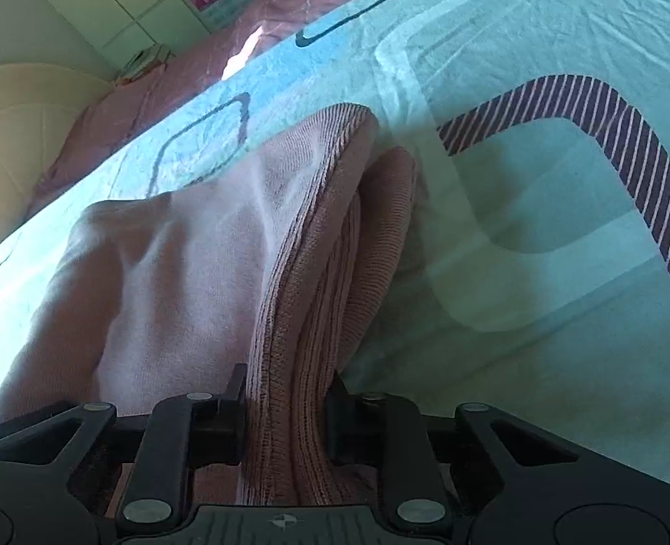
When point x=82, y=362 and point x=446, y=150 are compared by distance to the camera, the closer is point x=82, y=362.
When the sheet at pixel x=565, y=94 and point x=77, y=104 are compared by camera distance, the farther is point x=77, y=104.
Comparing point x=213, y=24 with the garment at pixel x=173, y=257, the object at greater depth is point x=213, y=24.
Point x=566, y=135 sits 7.0 inches from the camera.
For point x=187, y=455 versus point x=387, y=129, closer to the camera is point x=187, y=455.
